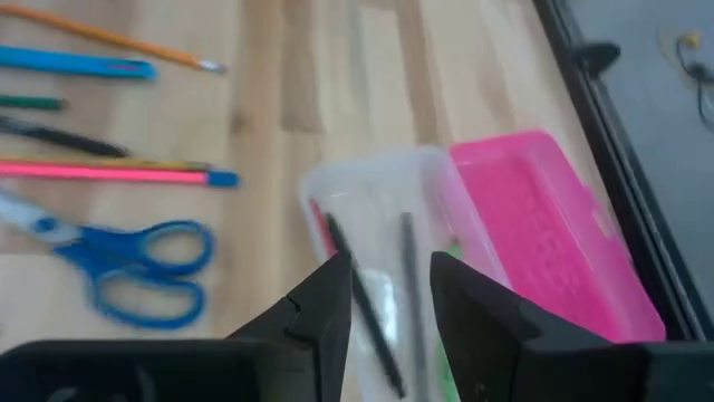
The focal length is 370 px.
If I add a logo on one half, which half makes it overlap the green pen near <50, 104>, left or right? Left.
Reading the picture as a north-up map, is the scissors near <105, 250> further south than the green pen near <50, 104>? Yes.
